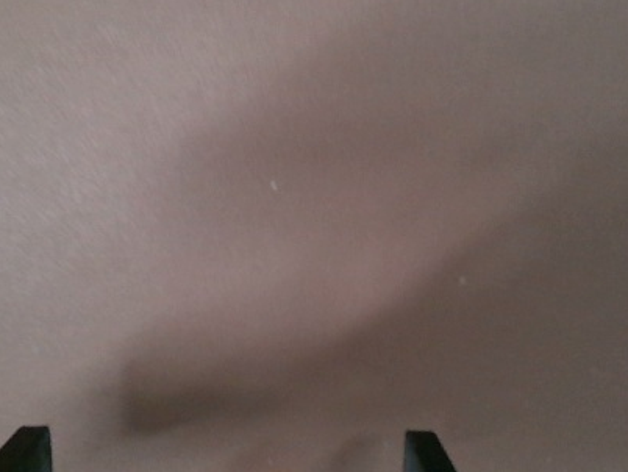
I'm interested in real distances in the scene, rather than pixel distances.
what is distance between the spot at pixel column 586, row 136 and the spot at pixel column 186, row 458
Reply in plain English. Between the spot at pixel column 586, row 136 and the spot at pixel column 186, row 458, the distance is 14.1 centimetres.
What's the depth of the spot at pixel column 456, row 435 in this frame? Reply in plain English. Measured from the camera, the spot at pixel column 456, row 435 is 17.3 centimetres away.
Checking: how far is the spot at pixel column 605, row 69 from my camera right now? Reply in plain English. The depth of the spot at pixel column 605, row 69 is 15.8 centimetres.
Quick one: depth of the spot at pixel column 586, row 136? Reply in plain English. The photo places the spot at pixel column 586, row 136 at a depth of 16.1 centimetres.
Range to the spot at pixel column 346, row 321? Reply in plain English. In camera coordinates, the spot at pixel column 346, row 321 has a depth of 16.7 centimetres.
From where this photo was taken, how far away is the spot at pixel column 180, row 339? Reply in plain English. The z-distance from the camera to the spot at pixel column 180, row 339 is 16.7 centimetres.
